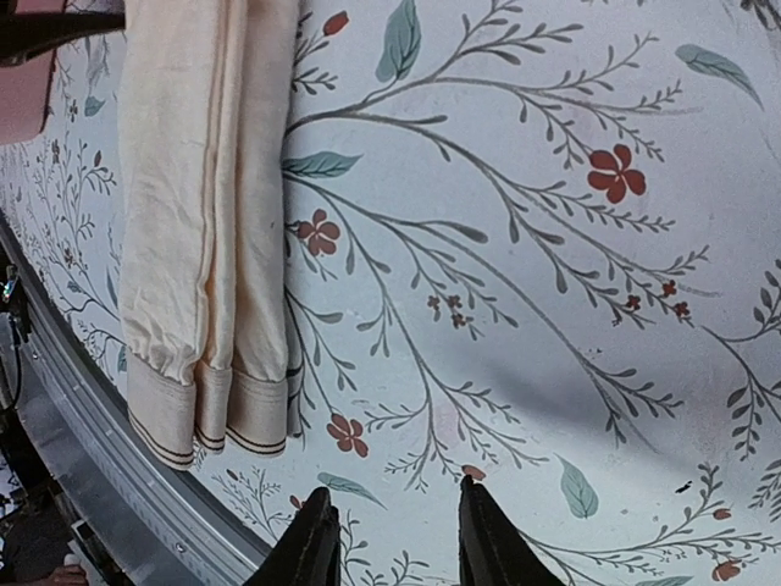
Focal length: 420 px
**Would the gripper have to move left or right to meet the underwear near column 208, row 220? Reply in plain English.**
I'd say left.

**how far do I still have to push forward to be even with the underwear near column 208, row 220
Reply in plain English.**
0.05 meters ahead.

